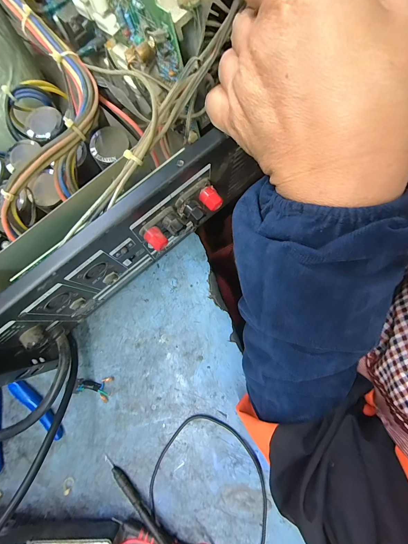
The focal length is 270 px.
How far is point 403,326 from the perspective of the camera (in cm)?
16.8

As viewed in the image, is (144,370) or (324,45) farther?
(144,370)

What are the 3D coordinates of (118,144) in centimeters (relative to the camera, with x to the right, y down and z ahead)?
(-7.5, -11.1, 22.9)

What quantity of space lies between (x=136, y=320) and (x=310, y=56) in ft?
0.898

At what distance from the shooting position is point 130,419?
291mm

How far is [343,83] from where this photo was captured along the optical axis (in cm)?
11.6

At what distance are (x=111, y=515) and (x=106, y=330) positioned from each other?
0.188 meters

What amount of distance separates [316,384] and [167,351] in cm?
16.4

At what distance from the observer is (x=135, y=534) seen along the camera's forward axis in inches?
10.42

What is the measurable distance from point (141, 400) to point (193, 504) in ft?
0.379

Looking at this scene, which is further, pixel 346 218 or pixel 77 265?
pixel 77 265

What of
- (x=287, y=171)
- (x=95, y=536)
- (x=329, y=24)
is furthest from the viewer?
(x=95, y=536)

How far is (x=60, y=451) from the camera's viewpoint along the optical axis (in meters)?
0.286

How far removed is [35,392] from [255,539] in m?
0.278

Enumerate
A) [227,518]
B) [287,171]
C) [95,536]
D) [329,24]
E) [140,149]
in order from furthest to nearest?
[227,518]
[95,536]
[140,149]
[287,171]
[329,24]

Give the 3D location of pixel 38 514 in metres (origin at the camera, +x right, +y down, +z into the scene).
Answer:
(-0.175, 0.256, 0.273)

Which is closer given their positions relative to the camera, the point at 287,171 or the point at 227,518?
the point at 287,171

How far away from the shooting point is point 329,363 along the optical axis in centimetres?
18.4

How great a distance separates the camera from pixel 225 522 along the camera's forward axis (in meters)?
0.272

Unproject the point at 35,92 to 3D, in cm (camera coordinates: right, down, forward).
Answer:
(-16.1, -17.0, 24.8)

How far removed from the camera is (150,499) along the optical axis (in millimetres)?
276

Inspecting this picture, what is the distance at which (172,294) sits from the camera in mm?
311

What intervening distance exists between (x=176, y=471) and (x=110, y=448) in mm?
75
